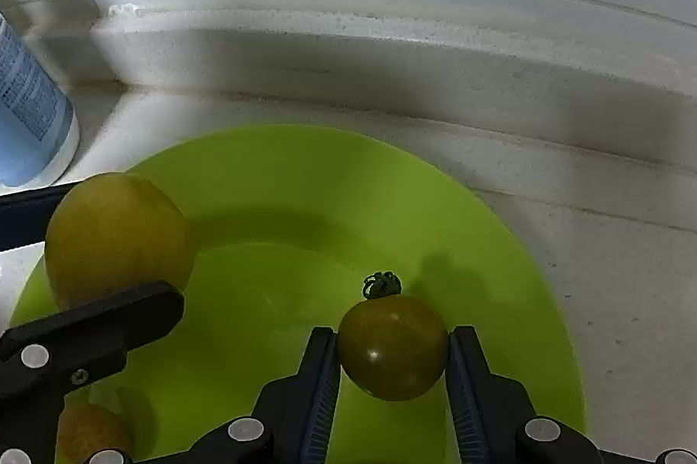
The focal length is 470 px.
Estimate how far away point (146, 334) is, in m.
0.114
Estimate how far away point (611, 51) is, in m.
0.148
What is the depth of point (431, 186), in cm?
15.9
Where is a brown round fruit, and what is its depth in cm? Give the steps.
Location: (391, 337)
Opposite edges: (351, 309), (435, 381)
Apparent span = sqrt((435 - 351)^2 + (381 - 309)^2) = 111 px
Physical span: about 2.8 cm
Depth = focal length * physical span / apparent span = 470 * 2.8 / 111 = 11.9 cm
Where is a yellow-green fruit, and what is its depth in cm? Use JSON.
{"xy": [118, 234], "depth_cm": 11.5}
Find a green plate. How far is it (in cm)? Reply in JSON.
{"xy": [298, 213], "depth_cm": 16.7}
